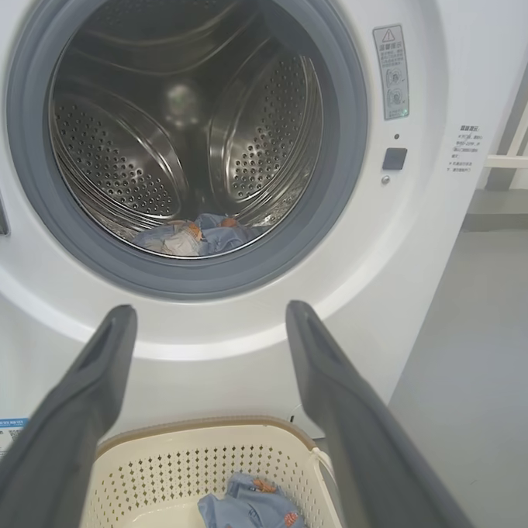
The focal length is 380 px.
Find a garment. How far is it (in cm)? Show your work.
Position in the image: (254, 512)
Endpoints: (198, 503), (292, 503)
Span in pixels = 292 - 198 = 94 px
True span ≈ 11.7 cm
Depth = focal length · true span / span in pixels = 380 · 11.7 / 94 = 47.3 cm
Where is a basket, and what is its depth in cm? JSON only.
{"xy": [164, 465], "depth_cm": 48.5}
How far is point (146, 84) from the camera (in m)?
0.570
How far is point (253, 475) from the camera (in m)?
0.511
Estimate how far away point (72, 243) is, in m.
0.388
